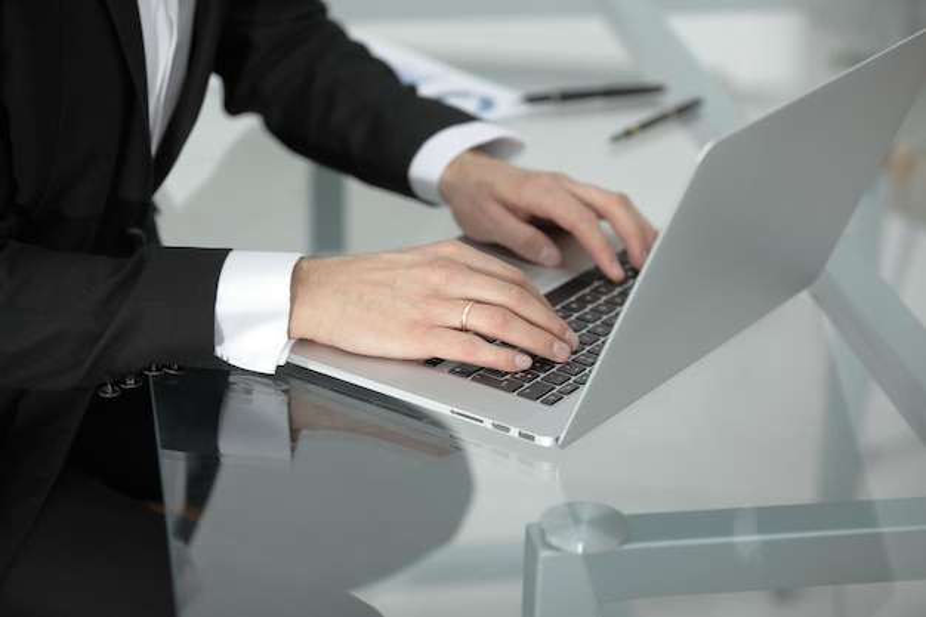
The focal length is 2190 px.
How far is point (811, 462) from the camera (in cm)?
139.9
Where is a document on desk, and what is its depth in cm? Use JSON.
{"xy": [445, 80], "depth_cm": 212.9}
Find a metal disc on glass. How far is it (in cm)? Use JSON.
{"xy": [585, 527], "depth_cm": 131.4}
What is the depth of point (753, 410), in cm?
146.4
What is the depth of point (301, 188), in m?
1.972
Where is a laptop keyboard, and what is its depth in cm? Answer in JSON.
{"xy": [583, 318], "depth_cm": 156.1}
